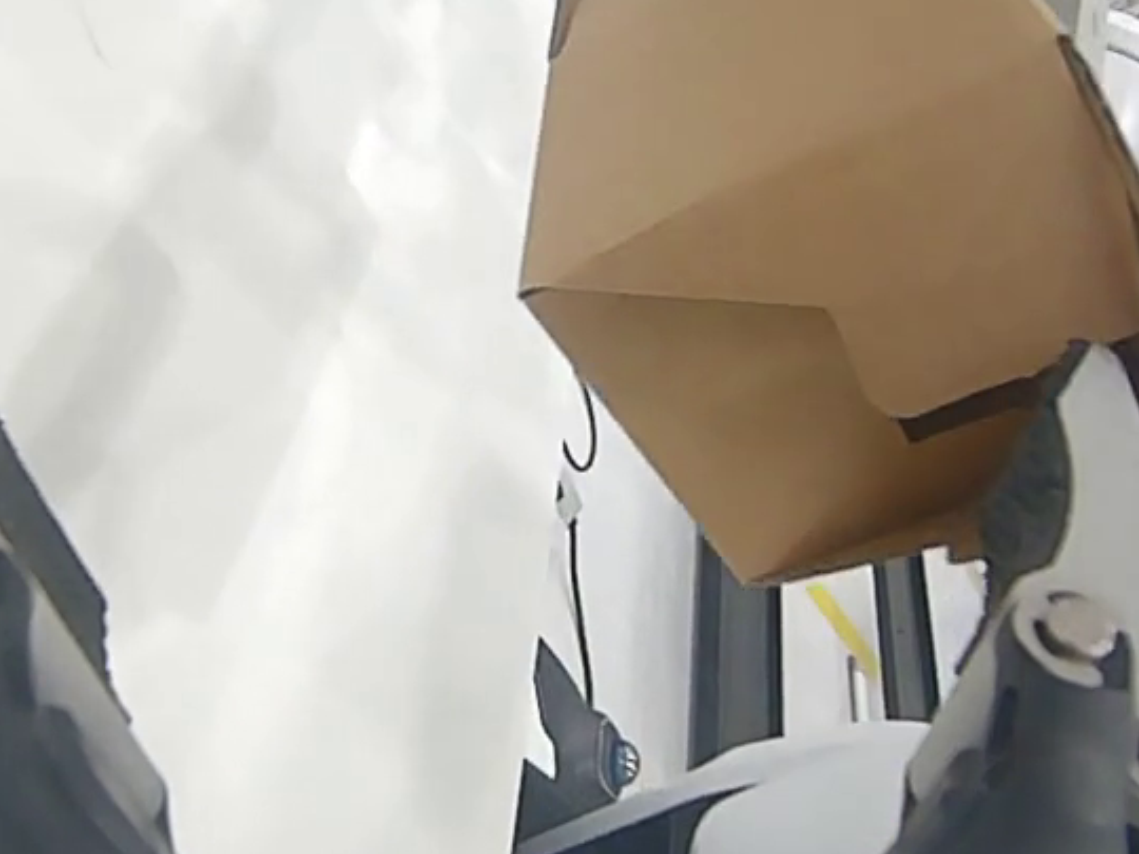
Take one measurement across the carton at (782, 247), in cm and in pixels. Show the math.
True size ≈ 7.7 cm
Edges: (539, 320), (1123, 147)
Size in the image = √((1123 - 539)² + (320 - 147)²) = 609 px
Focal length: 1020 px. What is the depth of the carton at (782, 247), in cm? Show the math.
Distance = focal length · true size / size in the image = 1020 · 7.7 / 609 = 12.9 cm
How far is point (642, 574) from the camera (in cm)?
198.5
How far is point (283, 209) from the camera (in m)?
0.350
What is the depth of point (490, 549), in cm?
42.7
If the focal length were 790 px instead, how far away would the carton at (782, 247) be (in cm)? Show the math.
Distance = focal length · true size / size in the image = 790 · 7.7 / 609 = 10.0 cm
